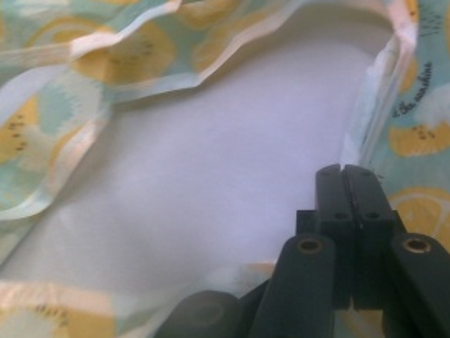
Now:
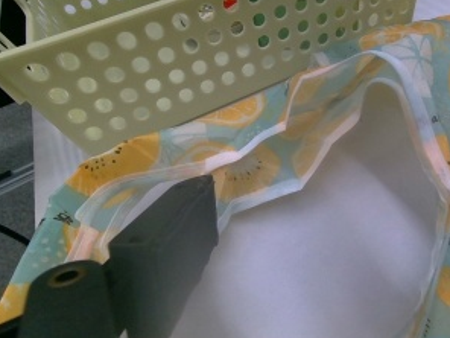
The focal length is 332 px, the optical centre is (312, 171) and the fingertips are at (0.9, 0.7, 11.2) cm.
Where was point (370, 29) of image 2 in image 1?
out of view
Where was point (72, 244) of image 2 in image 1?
out of view
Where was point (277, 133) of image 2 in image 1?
[168, 13]
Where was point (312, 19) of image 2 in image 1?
out of view
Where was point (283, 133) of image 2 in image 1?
[181, 16]
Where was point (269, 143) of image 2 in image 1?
[164, 27]
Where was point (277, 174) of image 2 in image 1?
[170, 64]
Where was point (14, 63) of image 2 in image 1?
out of view
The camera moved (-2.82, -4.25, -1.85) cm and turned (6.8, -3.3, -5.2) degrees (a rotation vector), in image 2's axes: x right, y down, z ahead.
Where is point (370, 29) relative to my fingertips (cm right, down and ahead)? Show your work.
Same point in image 1: out of view, so can't triangulate
Depth by eye ≈ 25.6 cm
Right of the camera = (x − centre x) × depth / focal length = (370 − 312) × 25.6 / 332 = 4.5 cm
Down from the camera = (y − centre y) × depth / focal length = (29 − 171) × 25.6 / 332 = -10.9 cm
Offset = (right, down, depth) − fingertips = (4.5, -10.9, 25.6) − (0.9, 0.7, 11.2) = (3.6, -11.6, 14.4) cm
Between the fingers? no
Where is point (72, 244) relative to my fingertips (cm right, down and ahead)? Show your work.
Same point in image 1: out of view, so can't triangulate
Depth by eye ≈ 14.9 cm
Right of the camera = (x − centre x) × depth / focal length = (72 − 312) × 14.9 / 332 = -10.8 cm
Down from the camera = (y − centre y) × depth / focal length = (244 − 171) × 14.9 / 332 = 3.3 cm
Offset = (right, down, depth) − fingertips = (-10.8, 3.3, 14.9) − (0.9, 0.7, 11.2) = (-11.7, 2.6, 3.7) cm
Between the fingers? no
